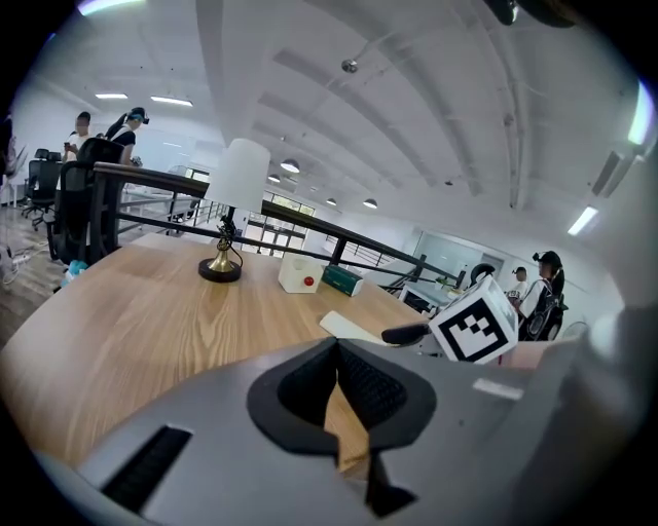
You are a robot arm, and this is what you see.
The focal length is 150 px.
1. For this image, is the camera closer to the roll @ <349, 326> or not, when compared with the surface at <424, 221>?
yes
2. For this image, is the camera closer to the surface at <204, 296> or not, when compared with the surface at <225, 271>?
yes
3. For this image, is the camera closer to the surface at <467, 221> or not, when compared with the surface at <190, 229>?
no
4. Depth estimate for the surface at <260, 296>, please. Round it.
Close to 0.41 m.
5. Find the distance between the surface at <225, 271> and the surface at <467, 221>. Round it.
~6.20 m
6. The surface at <261, 166> closer than 0.53 m to the lens?
yes
7. Can you measure the roll @ <349, 326> to the surface at <190, 229>? Round it.
It's about 0.86 m.
